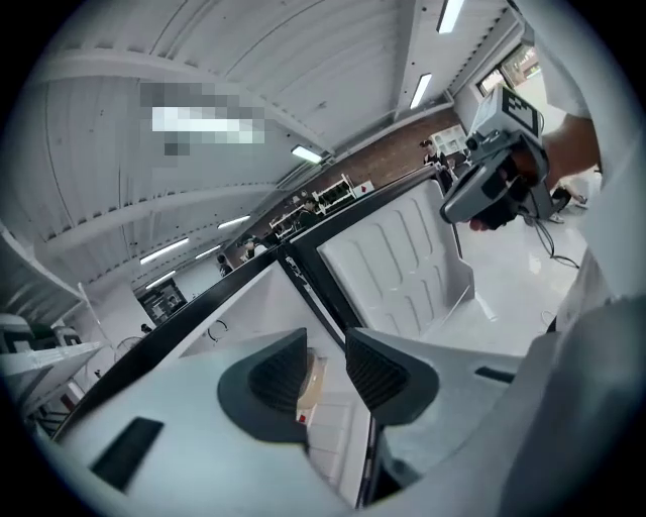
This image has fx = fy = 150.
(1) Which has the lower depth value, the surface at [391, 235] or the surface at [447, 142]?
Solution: surface at [391, 235]
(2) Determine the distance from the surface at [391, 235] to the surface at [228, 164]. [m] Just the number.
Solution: 3.03
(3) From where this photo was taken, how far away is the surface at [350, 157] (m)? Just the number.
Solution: 3.84
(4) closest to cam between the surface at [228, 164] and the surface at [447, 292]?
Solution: surface at [447, 292]
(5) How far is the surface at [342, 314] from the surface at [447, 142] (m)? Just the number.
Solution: 5.28
